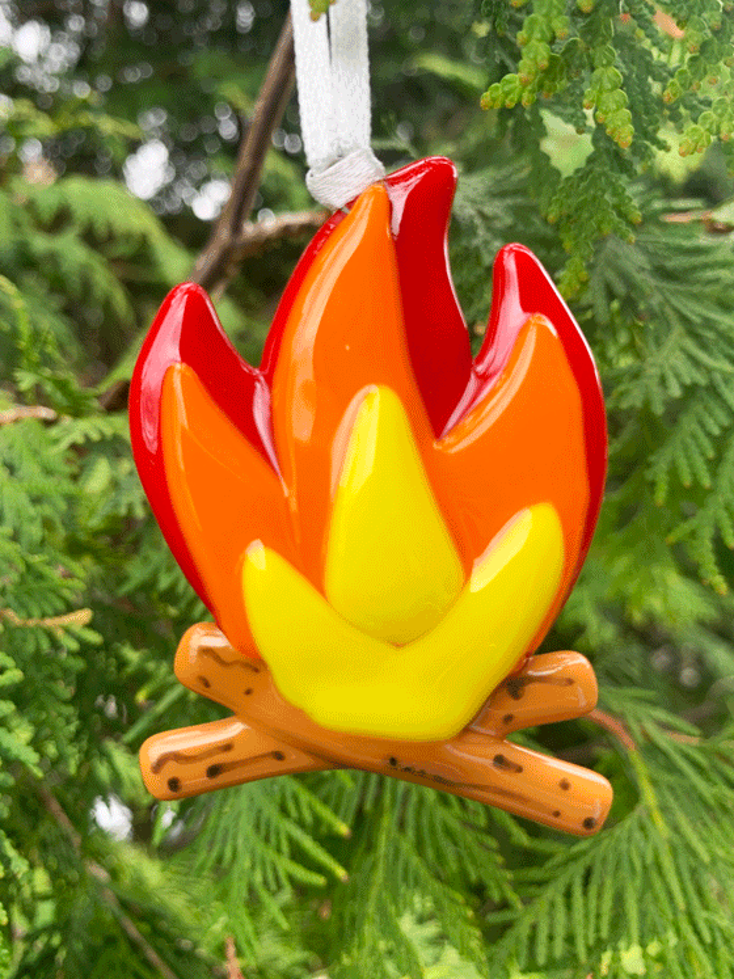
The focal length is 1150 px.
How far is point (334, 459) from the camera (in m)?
0.172
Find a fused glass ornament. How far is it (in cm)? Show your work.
Position in the image: (376, 514)
Edge pixels: (366, 194), (397, 776)
Span in pixels = sqrt((397 - 366)^2 + (776 - 194)^2) = 583 px
Real span ≈ 8.8 cm
Distance from the camera = focal length * real span / span in pixels = 1150 * 8.8 / 583 = 17.4 cm
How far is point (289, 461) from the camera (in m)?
0.175
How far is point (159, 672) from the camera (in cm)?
25.2
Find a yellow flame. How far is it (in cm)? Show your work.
Position in the image: (410, 590)
Edge pixels: (327, 726), (442, 522)
Span in pixels = sqrt((442 - 327)^2 + (726 - 522)^2) = 234 px
Real span ≈ 3.5 cm
Distance from the camera = focal length * real span / span in pixels = 1150 * 3.5 / 234 = 17.2 cm
